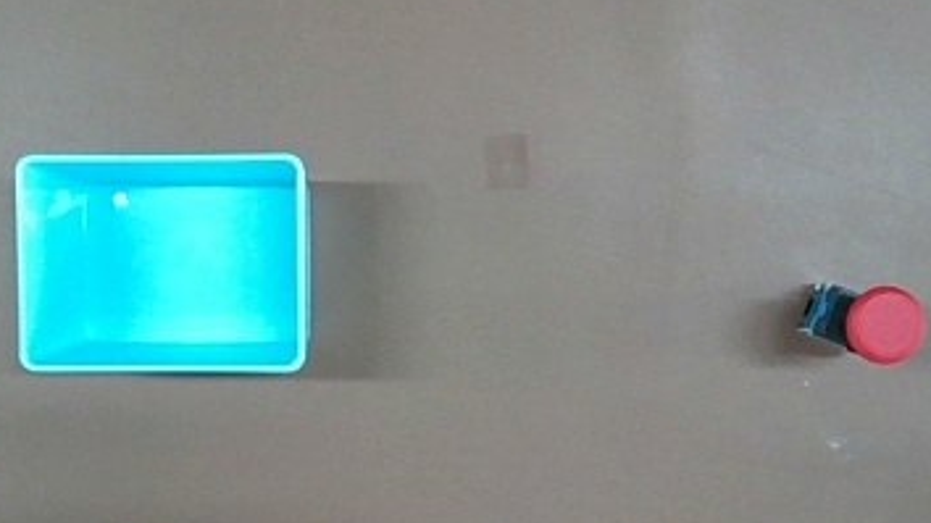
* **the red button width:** 0.04 meters
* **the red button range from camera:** 0.49 meters
